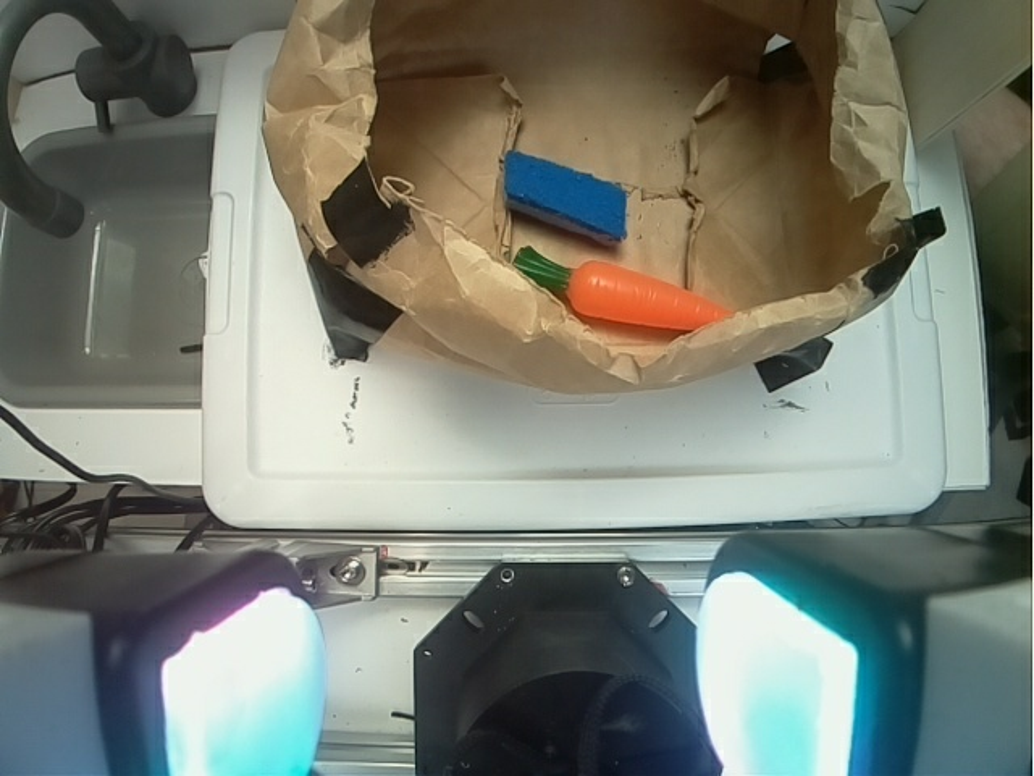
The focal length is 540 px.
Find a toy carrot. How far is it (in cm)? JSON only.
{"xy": [647, 298], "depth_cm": 27.0}
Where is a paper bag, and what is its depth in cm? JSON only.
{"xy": [483, 316], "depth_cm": 17.1}
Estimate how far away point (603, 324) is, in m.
0.287
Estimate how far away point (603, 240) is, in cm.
28.6
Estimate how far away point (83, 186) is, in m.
0.354
